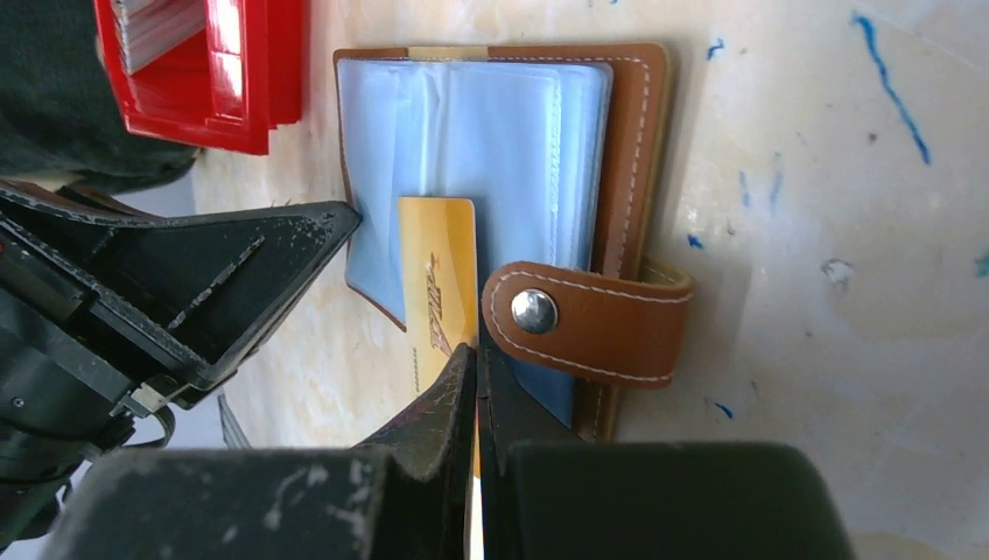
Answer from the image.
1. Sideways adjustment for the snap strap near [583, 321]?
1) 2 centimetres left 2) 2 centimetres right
2
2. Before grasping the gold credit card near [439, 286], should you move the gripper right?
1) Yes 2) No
2
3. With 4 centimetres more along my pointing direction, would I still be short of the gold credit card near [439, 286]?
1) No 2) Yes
1
